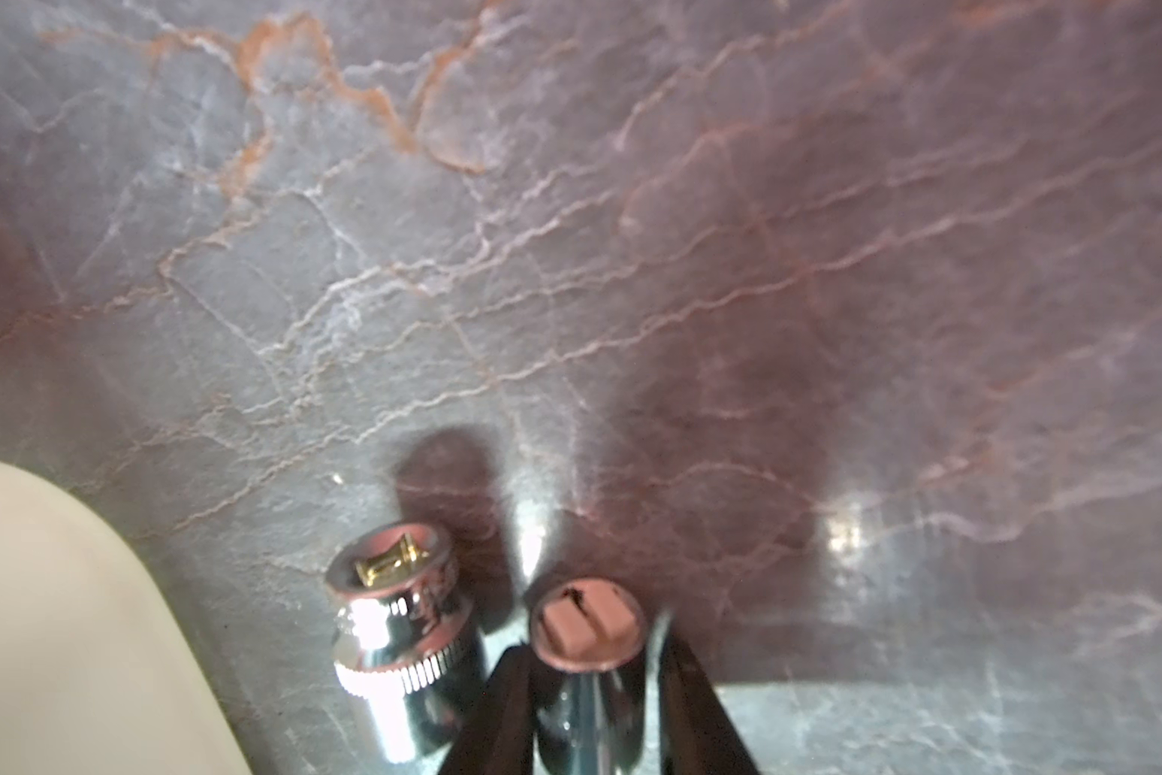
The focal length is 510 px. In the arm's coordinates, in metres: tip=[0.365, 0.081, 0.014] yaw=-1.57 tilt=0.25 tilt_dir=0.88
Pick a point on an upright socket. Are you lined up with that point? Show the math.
Upright socket: pixel (590, 696)
Going straight down, the gripper lands at: (591, 680)
Gap right in the picture ~ 0.003 m
Gap up in the picture ~ 0.011 m (as if seen from straight overhead; perspective puts the point's pixel below the landing spot)
Picture right, in the arm's axes = (cos(yaw), sin(yaw)) = (cos(-1.57), sin(-1.57)) = (0.001, -1.000)
Picture up, in the arm's axes = (-sin(yaw), cos(yaw)) = (1.000, 0.001)
Move = gap right * picture right + gap up * picture up = 0.003 * (0.001, -1.000) + 0.011 * (1.000, 0.001) = (0.011, -0.003) m
New position = tip + move = (0.365, 0.081) + (0.011, -0.003) = (0.376, 0.078) m
Distance to move = sqrt(0.011**2 + (-0.003)**2) = 0.011 m
Lined up (within 0.02 m)? 0.011 < 0.02, so yes
